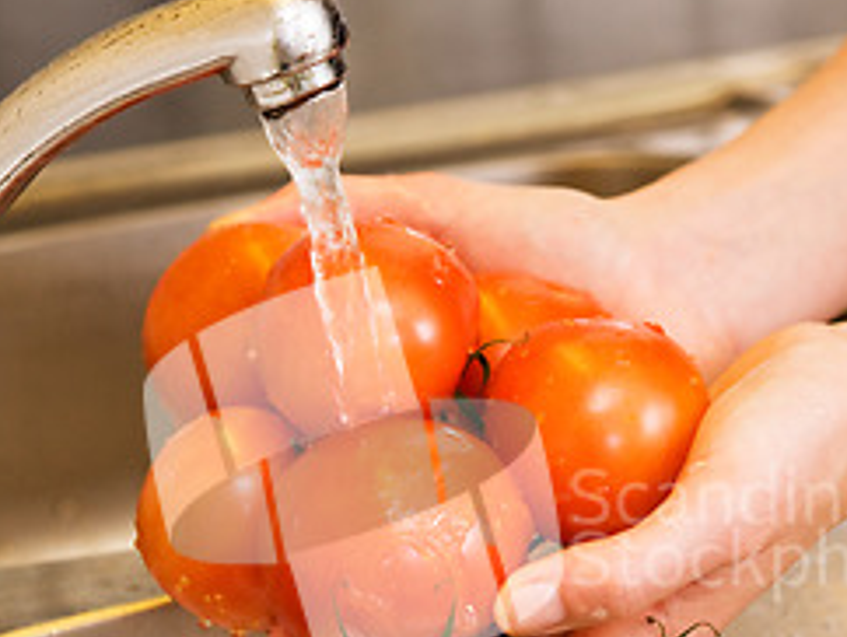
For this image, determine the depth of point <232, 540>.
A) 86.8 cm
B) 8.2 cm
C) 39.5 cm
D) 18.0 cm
A)
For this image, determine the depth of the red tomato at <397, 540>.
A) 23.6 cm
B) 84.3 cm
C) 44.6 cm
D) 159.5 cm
B)
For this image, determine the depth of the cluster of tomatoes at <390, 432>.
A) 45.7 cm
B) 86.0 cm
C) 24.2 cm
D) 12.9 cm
B)
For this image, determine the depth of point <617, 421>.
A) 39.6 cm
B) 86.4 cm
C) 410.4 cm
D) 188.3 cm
B)
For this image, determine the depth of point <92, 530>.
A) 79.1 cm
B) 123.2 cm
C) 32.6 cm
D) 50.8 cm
B)
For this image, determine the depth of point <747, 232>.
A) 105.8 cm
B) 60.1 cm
A)
